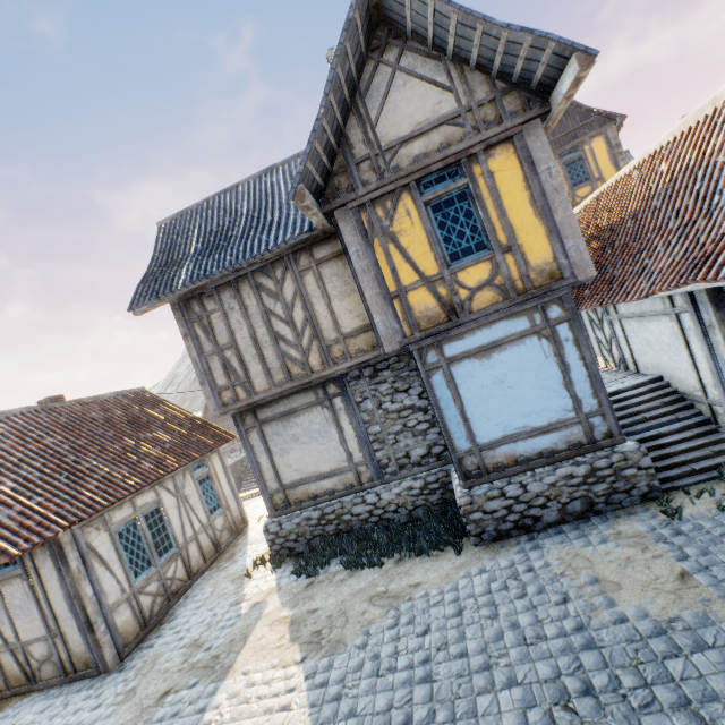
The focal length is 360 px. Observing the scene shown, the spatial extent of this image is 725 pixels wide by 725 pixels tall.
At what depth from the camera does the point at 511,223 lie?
668 centimetres

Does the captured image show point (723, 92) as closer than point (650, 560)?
No

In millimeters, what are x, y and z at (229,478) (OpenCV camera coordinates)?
(-4644, 4051, 12648)

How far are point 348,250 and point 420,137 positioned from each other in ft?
8.06

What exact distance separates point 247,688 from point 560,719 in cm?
438

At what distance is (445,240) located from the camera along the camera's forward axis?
22.6 feet

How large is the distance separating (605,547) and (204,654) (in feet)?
23.6

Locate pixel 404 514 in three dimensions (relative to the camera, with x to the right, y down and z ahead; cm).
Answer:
(101, 364, 866)

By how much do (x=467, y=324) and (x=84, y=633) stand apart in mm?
9639

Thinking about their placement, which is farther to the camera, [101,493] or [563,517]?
[101,493]

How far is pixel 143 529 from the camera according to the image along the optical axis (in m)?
8.84

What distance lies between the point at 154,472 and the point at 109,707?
4800mm

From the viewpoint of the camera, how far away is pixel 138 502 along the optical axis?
9016mm

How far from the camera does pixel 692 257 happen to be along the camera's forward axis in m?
5.91

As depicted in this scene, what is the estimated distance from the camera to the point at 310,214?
22.2ft

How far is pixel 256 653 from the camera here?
618cm

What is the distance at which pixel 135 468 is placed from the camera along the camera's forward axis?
965 centimetres

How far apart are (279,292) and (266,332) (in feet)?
3.18

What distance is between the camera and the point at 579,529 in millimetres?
6250

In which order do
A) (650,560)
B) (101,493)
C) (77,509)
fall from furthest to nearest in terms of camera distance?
(101,493), (77,509), (650,560)

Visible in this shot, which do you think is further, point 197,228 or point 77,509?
point 197,228

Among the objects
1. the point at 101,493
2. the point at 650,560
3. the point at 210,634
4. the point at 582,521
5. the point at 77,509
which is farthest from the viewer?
the point at 101,493

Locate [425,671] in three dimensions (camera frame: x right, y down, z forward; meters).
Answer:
(0.81, 3.99, 4.69)
